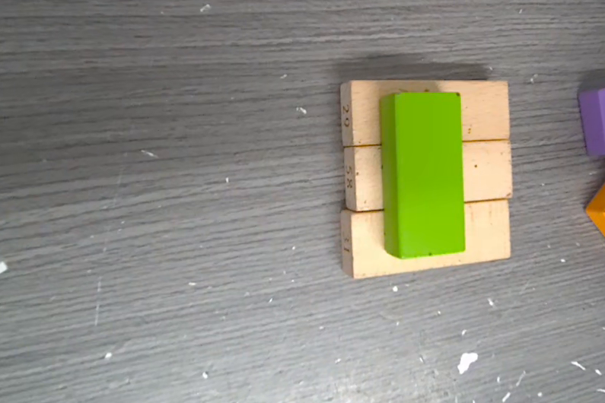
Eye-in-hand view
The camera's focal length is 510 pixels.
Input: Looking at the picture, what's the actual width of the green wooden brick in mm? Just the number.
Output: 32
